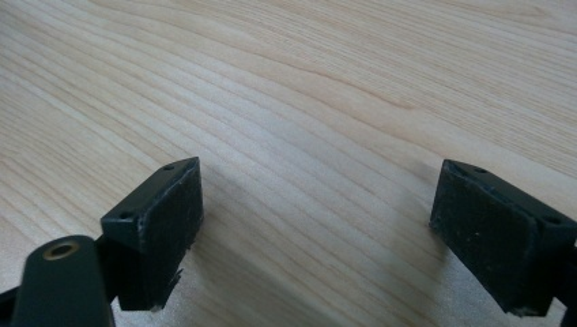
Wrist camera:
The actual distance between the surface at (425, 36) and the worktop at (327, 102) is close to seven centimetres.
The distance from the camera to the worktop at (327, 102) is thirteen centimetres.
The real-world distance between the surface at (51, 205) and the surface at (293, 188) is approximately nine centimetres.
The camera is separated from the surface at (400, 297) by nine centimetres.
